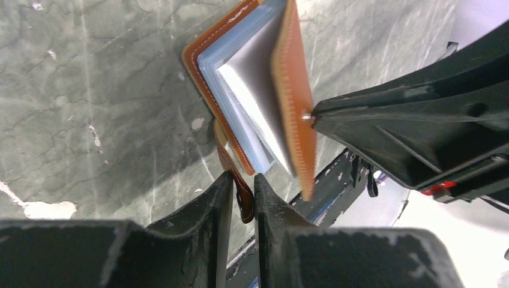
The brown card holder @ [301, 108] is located 5 cm from the end effector's fingertips.
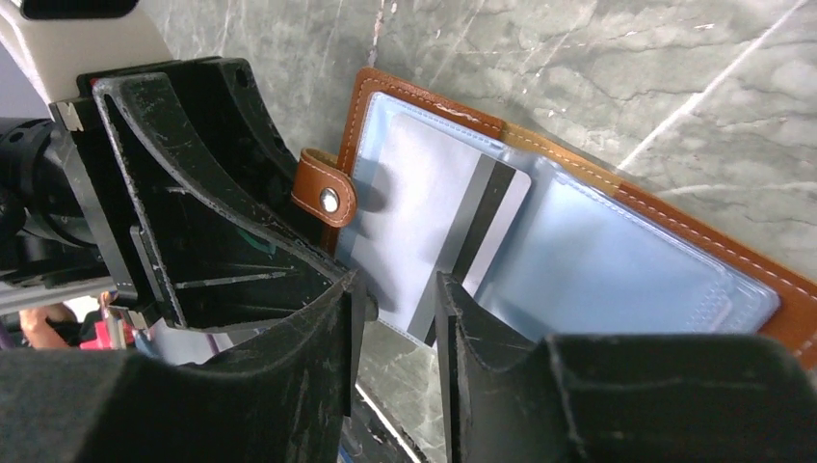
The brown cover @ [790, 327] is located 11 cm from the end effector's fingertips.
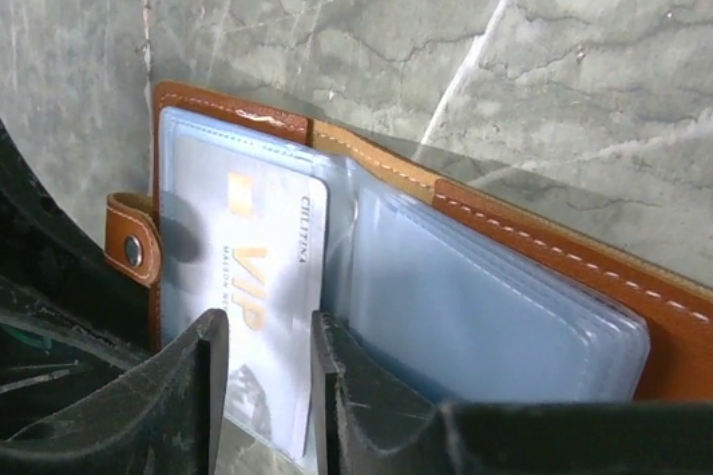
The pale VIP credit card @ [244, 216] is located 3 cm from the end effector's fingertips.
